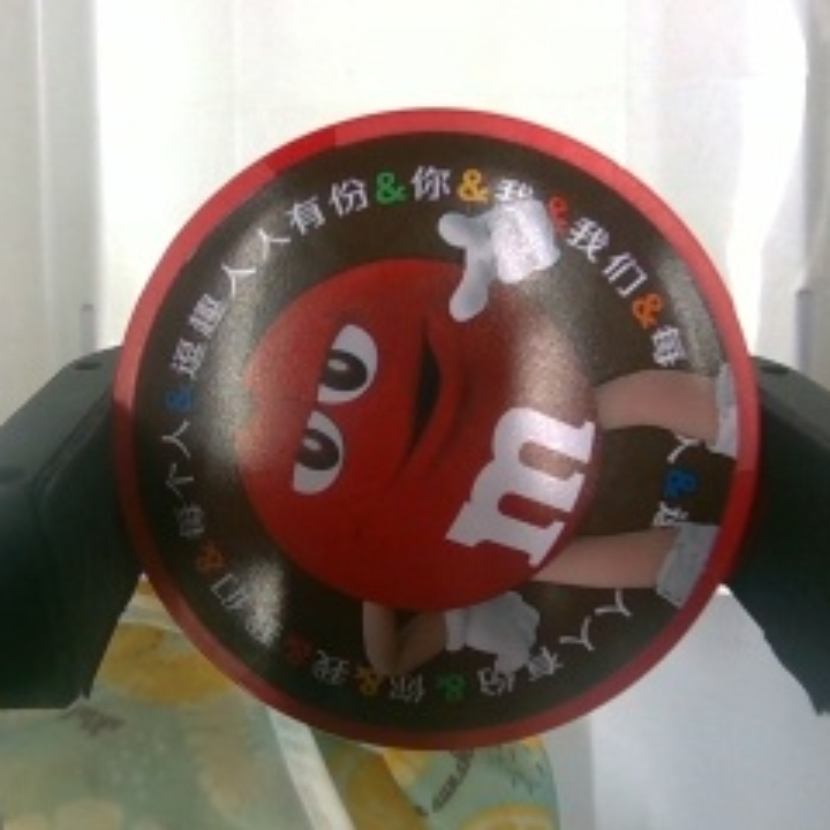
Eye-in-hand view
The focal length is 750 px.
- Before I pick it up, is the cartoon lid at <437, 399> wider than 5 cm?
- Yes.
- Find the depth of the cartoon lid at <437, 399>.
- Around 8 cm.
